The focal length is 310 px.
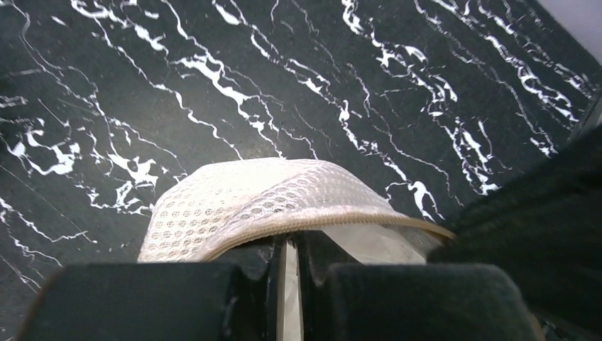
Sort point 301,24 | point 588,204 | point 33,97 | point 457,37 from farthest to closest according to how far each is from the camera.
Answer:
point 457,37, point 301,24, point 33,97, point 588,204

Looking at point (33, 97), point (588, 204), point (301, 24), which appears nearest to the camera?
point (588, 204)

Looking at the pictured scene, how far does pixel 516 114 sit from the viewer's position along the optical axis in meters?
0.34

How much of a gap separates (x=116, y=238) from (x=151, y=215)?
27 millimetres

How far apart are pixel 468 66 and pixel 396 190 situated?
0.584 feet

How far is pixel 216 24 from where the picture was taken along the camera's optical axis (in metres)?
0.27

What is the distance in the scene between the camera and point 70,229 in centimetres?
20.7

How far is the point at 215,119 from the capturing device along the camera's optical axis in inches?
9.89

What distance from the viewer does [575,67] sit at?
38.3 cm

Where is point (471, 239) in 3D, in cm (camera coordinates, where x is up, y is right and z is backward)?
(-1.8, 4.7, -8.2)

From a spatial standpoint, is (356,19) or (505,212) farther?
(356,19)

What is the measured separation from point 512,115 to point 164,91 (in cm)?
35.7

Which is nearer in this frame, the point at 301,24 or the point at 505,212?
the point at 505,212

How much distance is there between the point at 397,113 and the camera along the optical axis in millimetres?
298

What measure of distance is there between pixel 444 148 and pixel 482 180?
50mm

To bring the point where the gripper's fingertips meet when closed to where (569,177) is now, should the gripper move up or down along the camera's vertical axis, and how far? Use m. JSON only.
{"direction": "up", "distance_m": 0.018}

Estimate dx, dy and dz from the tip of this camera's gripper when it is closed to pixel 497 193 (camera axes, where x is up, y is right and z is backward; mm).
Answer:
(13, 57, 67)

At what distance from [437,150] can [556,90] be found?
201 millimetres

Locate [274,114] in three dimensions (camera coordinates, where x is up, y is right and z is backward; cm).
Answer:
(5.1, -1.8, -26.5)

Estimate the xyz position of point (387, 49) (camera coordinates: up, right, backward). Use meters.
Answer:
(0.127, 0.095, -0.314)

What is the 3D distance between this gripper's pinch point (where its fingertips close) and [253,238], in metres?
0.05

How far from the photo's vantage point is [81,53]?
0.24 metres

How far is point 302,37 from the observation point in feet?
0.96

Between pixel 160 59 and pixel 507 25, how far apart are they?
1.307 feet

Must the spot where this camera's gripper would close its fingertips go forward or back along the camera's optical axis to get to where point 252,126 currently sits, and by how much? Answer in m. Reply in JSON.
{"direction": "forward", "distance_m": 0.109}

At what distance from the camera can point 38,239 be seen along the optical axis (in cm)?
20.1

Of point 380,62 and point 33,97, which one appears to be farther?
point 380,62
